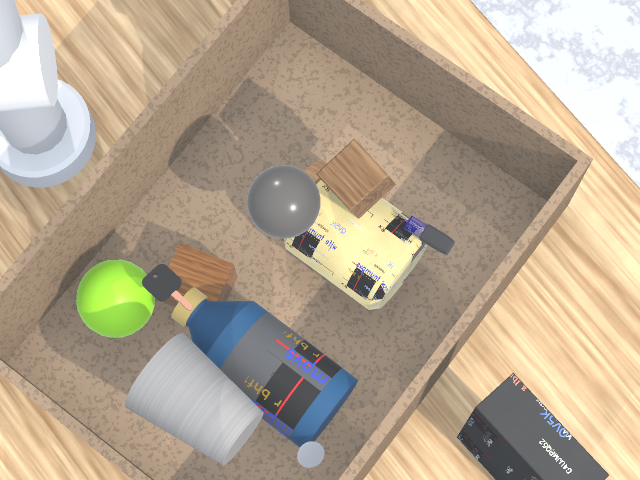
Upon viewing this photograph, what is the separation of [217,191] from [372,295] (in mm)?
178

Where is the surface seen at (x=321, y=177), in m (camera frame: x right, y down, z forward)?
(0.001, -0.048, 1.018)

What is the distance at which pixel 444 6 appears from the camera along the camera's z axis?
3.891ft

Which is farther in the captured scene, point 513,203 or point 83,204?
point 513,203

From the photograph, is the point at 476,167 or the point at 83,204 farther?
the point at 476,167

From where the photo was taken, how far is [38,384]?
3.599 feet

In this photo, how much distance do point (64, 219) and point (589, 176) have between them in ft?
1.457

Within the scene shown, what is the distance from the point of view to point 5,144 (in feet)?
3.676

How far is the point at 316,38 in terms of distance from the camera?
3.847 ft

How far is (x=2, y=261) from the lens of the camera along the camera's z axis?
1129 millimetres

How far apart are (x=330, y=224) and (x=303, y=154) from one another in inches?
4.66

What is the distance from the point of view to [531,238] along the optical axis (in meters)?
1.002

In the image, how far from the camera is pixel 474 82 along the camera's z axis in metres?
1.037

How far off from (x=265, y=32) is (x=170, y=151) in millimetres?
131

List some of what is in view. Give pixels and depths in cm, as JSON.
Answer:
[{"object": "jar", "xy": [358, 247], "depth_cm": 104.3}, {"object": "plug", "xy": [430, 235], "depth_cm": 103.7}]

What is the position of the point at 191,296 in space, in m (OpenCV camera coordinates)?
(-0.100, 0.044, 1.043)

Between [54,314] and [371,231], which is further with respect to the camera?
[54,314]

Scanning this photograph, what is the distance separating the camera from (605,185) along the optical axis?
1138mm
